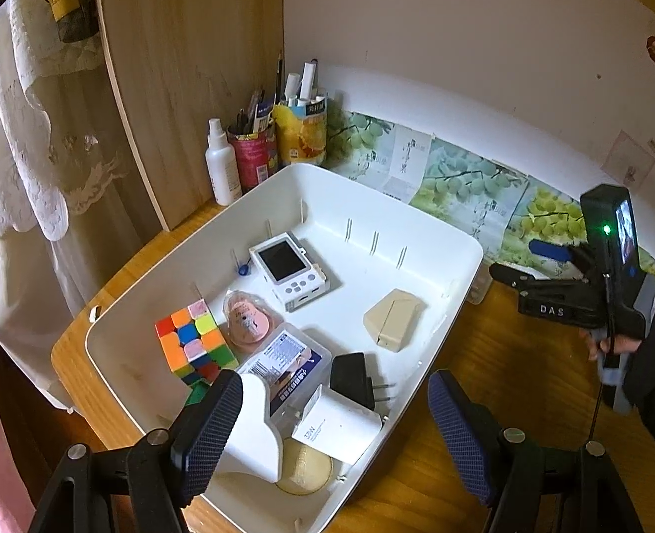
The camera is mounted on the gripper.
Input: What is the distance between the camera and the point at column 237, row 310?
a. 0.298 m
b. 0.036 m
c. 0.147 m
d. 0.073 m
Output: a. 0.298 m
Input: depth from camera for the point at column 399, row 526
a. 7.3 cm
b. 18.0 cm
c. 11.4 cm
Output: b. 18.0 cm
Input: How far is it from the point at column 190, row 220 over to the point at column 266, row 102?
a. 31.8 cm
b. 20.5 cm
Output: b. 20.5 cm
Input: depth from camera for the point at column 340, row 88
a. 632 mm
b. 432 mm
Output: b. 432 mm
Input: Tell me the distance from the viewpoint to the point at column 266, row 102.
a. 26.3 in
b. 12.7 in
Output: b. 12.7 in
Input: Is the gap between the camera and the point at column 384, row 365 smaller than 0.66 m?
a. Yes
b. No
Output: a. Yes
